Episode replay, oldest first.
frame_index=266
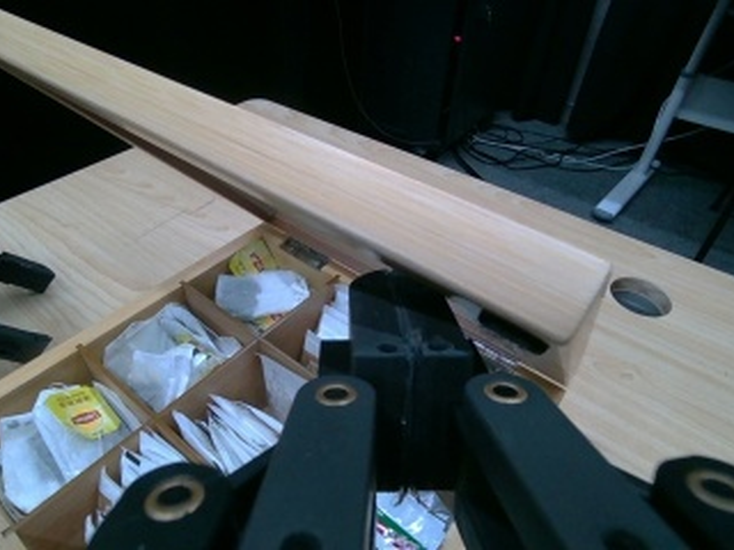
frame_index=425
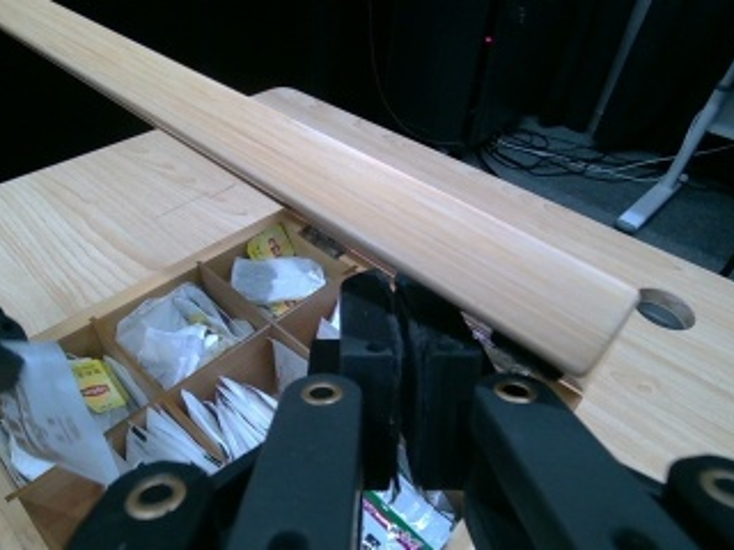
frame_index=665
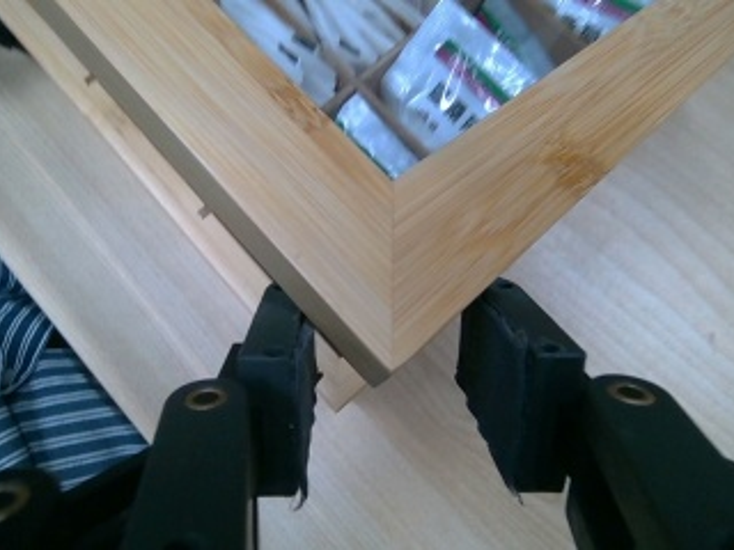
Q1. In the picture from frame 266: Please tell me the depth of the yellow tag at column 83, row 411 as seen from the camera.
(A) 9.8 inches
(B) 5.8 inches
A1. A

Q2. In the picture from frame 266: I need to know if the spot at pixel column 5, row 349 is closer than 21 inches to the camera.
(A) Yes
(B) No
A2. A

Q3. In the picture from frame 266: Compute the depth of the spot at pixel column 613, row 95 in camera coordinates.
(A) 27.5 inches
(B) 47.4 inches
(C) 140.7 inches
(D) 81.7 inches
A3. D

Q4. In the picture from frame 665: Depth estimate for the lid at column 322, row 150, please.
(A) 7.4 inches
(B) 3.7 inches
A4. B

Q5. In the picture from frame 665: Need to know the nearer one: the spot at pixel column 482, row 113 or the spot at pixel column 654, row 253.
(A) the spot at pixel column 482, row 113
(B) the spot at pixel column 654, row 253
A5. A

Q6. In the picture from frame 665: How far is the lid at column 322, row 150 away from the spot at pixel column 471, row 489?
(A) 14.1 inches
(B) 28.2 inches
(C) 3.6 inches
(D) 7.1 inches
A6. D

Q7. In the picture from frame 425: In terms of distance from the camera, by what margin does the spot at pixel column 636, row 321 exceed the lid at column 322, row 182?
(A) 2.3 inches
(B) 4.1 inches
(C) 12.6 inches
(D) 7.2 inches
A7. C

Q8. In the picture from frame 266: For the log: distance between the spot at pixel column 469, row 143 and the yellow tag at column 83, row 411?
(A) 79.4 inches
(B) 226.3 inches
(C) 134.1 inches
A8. A

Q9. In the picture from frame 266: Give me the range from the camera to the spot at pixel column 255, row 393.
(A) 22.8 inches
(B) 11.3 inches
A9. B

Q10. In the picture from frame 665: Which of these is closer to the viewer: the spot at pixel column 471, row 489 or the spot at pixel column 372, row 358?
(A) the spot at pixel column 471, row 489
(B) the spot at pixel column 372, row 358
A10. B

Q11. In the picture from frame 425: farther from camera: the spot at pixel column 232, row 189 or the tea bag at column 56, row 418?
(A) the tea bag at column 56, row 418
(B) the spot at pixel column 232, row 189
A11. B

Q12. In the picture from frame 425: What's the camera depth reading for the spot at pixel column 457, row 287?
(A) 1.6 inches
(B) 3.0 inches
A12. B

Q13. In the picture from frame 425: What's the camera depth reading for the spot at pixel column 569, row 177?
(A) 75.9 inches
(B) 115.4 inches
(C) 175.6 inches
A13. A

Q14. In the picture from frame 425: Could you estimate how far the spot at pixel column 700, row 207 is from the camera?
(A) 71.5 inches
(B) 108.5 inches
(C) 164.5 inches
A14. A

